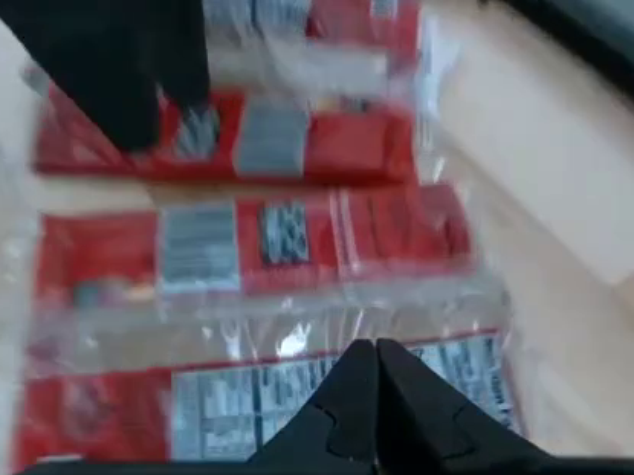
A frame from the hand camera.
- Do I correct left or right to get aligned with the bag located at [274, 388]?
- Left
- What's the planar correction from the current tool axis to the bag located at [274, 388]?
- Left 2.6 cm and down 3.4 cm
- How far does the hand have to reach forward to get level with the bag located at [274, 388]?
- Approx. 4.0 cm
